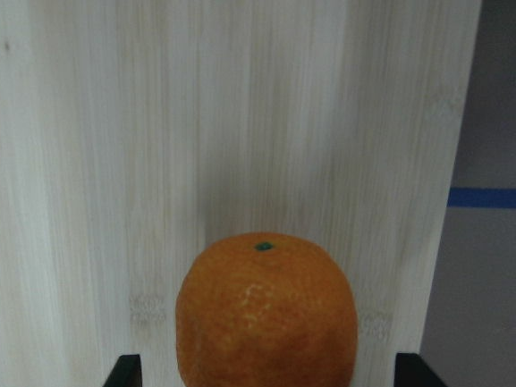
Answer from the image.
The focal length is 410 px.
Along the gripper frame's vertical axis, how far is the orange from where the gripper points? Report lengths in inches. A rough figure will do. up 1
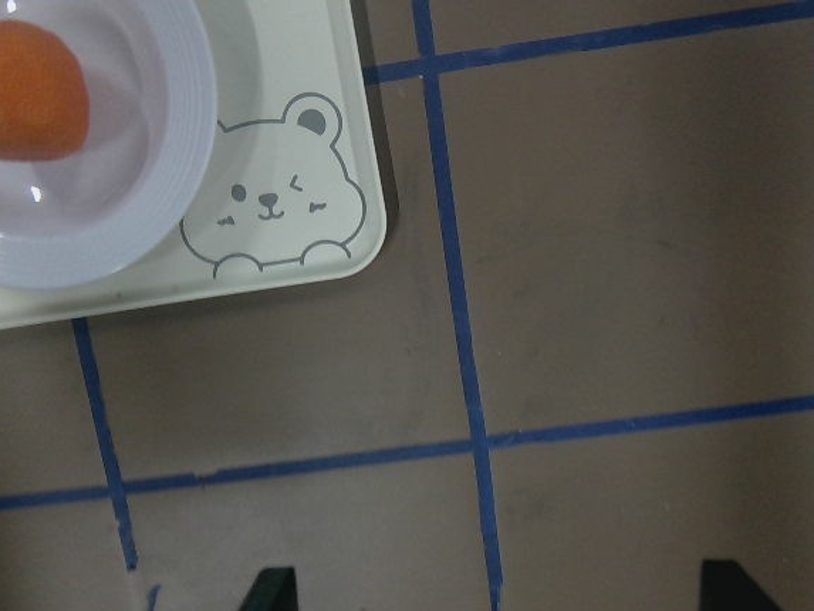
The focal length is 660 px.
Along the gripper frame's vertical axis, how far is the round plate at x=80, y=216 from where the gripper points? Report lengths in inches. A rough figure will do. up 4
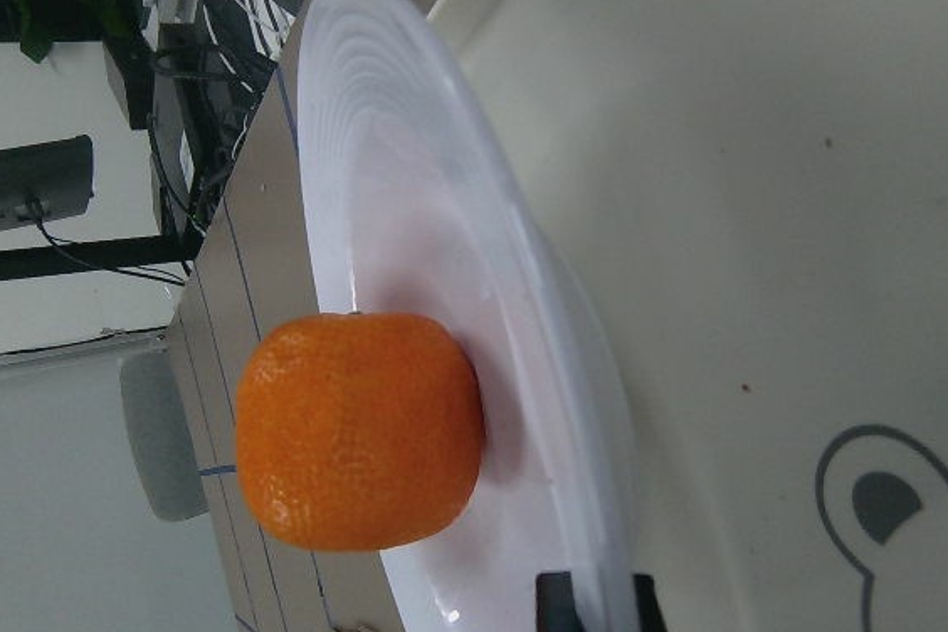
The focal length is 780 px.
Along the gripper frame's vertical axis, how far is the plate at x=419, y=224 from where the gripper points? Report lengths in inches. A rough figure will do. up 3
